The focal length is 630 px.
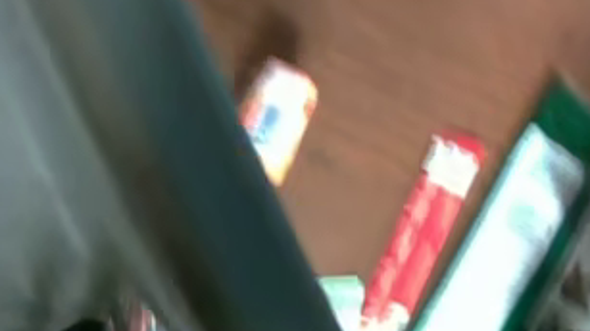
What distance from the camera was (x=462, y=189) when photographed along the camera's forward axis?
40.7 centimetres

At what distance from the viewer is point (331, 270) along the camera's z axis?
38.6cm

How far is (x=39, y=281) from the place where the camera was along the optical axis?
0.341 meters

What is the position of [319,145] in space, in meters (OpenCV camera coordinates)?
(0.017, -0.013, 0.385)

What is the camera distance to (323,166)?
0.386 meters

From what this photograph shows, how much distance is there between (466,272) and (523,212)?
0.191 feet

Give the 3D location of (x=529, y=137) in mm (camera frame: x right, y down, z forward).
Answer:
(163, -19, 417)

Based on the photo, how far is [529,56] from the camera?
422 millimetres

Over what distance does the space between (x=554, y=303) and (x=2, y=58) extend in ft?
1.214

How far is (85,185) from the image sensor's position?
332mm

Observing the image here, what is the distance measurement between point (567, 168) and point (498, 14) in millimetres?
119

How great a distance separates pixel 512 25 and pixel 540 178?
4.23 inches

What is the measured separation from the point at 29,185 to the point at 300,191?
0.481ft

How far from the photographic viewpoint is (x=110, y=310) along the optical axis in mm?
346

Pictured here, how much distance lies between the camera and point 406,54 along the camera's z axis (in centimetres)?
40.0

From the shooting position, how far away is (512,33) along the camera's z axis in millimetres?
418

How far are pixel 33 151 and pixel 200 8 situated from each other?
4.73 inches

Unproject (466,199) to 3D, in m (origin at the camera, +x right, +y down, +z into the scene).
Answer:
(0.115, 0.022, 0.408)
